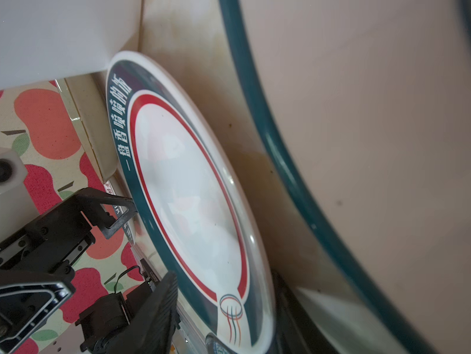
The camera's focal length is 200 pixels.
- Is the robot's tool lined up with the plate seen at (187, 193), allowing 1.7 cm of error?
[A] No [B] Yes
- A
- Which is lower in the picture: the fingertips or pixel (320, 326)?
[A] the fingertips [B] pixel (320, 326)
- B
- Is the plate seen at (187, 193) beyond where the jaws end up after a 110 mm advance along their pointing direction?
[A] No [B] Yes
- A
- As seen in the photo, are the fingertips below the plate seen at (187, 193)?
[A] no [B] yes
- B
